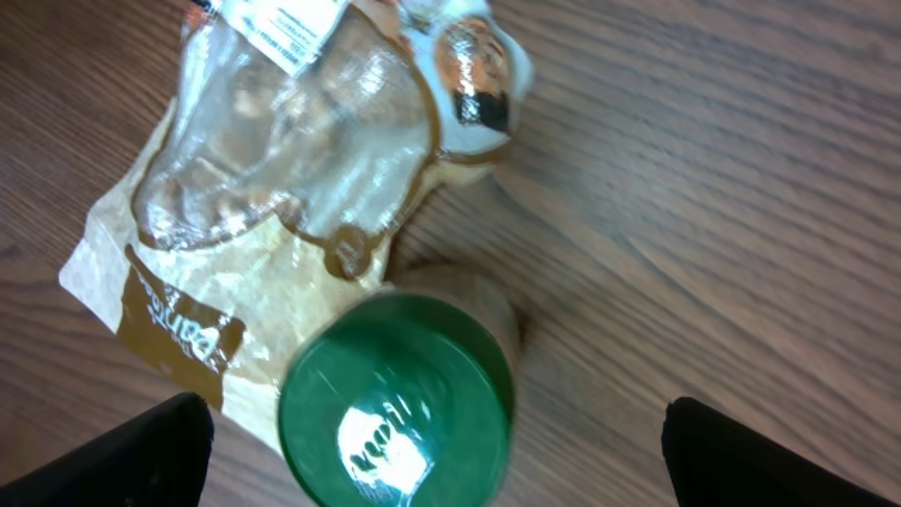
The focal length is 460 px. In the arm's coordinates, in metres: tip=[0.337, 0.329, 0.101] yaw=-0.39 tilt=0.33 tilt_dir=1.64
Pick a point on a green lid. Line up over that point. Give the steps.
Green lid: at (396, 403)
Going straight down, the gripper lands at: (459, 376)
Gap right in the image ≈ -0.016 m
Gap up in the image ≈ -0.009 m
Image right, in the arm's axes = (cos(yaw), sin(yaw)) = (cos(-0.39), sin(-0.39)) = (0.925, -0.380)
Image up, in the arm's axes = (-sin(yaw), cos(yaw)) = (0.380, 0.925)
Move = gap right · image right + gap up · image up = -0.016 · (0.925, -0.380) + (-0.009) · (0.380, 0.925) = (-0.018, -0.002) m
New position = tip + move = (0.337, 0.329) + (-0.018, -0.002) = (0.319, 0.327) m
Length of the move = √((-0.018)² + (-0.002)²) = 0.018 m
Lined up already (within 0.02 m)? 0.018 < 0.02, so yes
